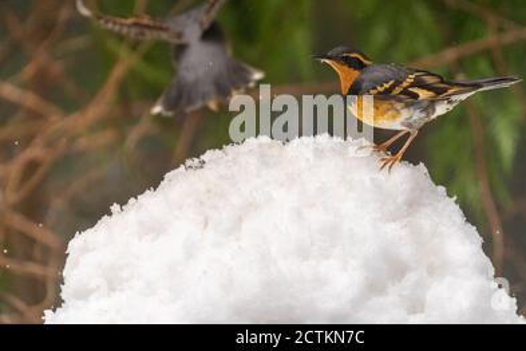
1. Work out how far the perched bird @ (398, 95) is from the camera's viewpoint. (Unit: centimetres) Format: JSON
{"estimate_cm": 143.7}
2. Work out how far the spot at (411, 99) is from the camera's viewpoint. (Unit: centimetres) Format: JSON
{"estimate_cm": 144.2}
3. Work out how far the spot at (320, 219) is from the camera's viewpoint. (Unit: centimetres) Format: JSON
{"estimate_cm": 138.2}
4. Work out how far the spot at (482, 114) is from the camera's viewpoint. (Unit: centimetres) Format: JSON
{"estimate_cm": 195.3}
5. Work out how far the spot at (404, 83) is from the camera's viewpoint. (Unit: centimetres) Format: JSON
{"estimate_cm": 145.5}
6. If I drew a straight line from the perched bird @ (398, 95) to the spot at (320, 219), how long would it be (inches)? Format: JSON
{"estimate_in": 6.6}
